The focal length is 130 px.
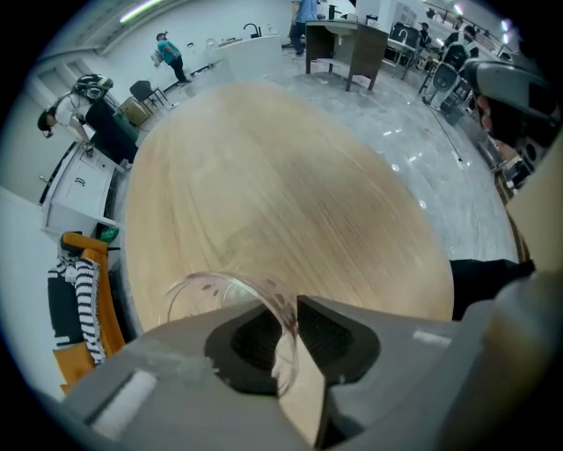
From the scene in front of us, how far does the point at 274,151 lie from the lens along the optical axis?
0.177 metres

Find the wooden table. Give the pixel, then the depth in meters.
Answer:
(263, 175), 0.166 meters

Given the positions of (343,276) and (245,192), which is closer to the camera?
(343,276)

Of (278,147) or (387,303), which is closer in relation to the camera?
(387,303)

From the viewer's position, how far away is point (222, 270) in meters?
0.136

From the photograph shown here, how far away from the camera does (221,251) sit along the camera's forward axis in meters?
0.141

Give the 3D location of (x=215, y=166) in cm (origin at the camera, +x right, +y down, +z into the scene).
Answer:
(-10.6, -9.5, 17.7)

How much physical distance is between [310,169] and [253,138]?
4.40 inches

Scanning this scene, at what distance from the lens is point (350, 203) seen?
0.489ft

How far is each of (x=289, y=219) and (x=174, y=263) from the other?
0.159 m

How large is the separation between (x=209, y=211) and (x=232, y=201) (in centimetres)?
3.4

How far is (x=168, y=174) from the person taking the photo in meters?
0.185

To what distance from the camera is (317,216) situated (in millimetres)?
147

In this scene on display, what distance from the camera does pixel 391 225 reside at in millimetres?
139

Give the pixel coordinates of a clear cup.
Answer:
(211, 284)

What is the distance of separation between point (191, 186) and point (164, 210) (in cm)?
5.8

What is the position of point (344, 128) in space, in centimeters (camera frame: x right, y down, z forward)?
(10.1, -17.4, 18.7)

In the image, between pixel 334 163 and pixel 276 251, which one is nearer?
pixel 276 251

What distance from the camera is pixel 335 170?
0.162 metres
